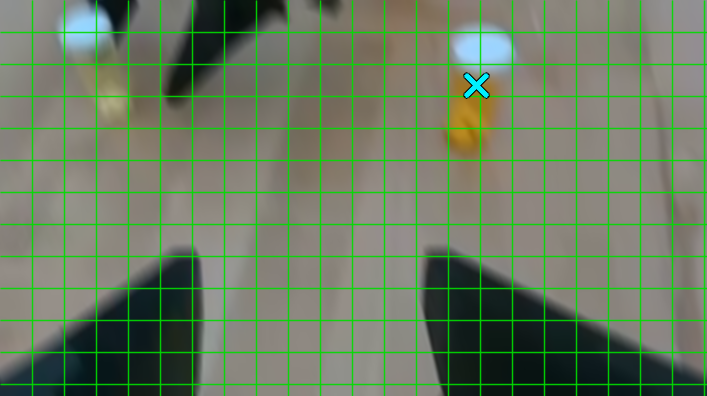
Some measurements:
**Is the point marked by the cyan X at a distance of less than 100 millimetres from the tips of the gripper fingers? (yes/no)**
No

